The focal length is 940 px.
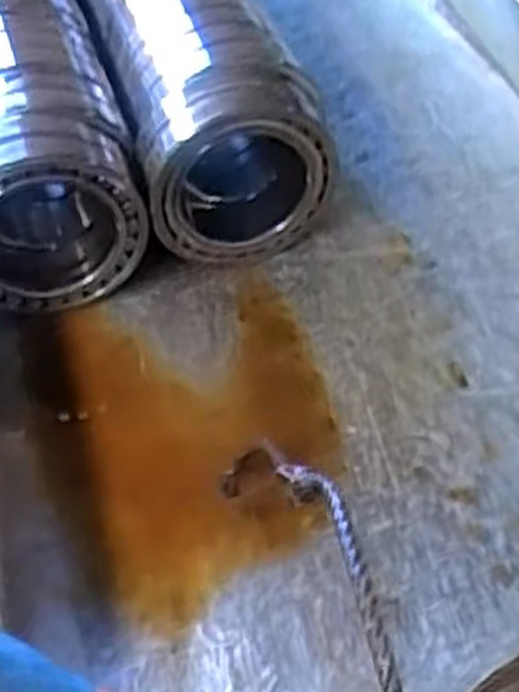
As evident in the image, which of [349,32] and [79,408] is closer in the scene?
[79,408]

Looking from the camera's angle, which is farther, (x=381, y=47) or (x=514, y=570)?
(x=381, y=47)

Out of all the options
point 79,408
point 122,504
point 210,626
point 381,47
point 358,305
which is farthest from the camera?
point 381,47

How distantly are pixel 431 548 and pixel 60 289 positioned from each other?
438mm

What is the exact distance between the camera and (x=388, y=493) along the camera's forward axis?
0.788 metres

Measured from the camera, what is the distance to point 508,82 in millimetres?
1050

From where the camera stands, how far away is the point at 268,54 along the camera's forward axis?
3.001 ft

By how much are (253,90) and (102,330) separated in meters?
0.277

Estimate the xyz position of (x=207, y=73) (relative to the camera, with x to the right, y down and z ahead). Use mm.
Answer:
(-48, -253, 900)

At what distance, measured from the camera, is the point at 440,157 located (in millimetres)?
1039

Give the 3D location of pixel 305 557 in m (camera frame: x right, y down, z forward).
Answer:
(0.038, 0.173, 0.762)

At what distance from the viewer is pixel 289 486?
0.553m

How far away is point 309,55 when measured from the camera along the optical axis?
1172mm

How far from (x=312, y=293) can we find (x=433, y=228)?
0.484 feet

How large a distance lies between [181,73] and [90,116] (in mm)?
96

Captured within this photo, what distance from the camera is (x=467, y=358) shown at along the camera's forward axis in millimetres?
868

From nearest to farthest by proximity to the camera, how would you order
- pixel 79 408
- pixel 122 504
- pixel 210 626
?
pixel 210 626, pixel 122 504, pixel 79 408

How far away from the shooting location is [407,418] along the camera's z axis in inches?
33.10

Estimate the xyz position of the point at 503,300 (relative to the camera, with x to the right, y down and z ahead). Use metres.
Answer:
(0.234, -0.043, 0.901)

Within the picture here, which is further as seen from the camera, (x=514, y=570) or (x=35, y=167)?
(x=35, y=167)

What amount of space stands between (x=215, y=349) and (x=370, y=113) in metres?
0.369

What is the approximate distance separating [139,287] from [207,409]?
0.550 feet

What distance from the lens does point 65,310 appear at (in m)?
0.955
